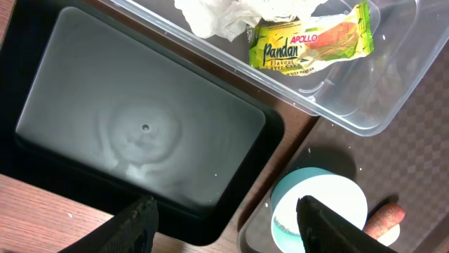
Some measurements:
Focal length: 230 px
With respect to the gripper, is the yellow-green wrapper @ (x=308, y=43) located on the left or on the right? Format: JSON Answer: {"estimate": "right"}
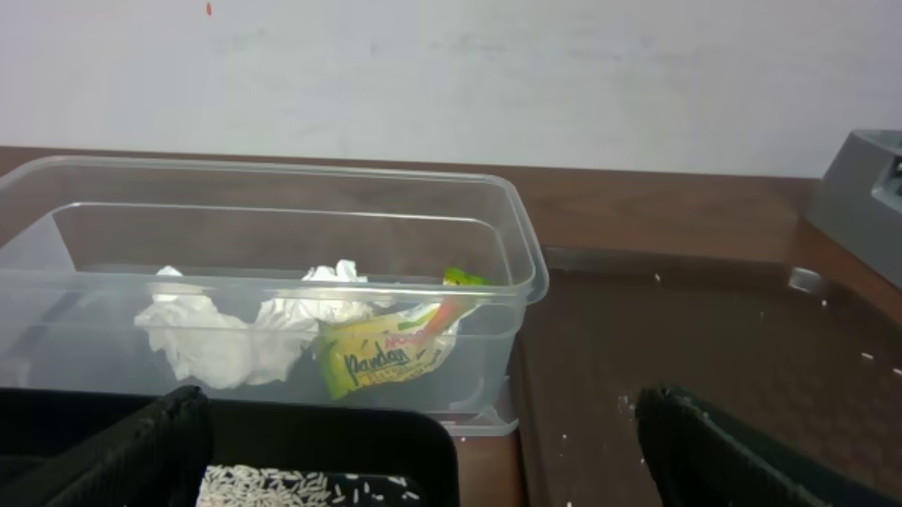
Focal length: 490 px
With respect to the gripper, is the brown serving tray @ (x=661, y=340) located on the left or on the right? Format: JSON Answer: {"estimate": "right"}
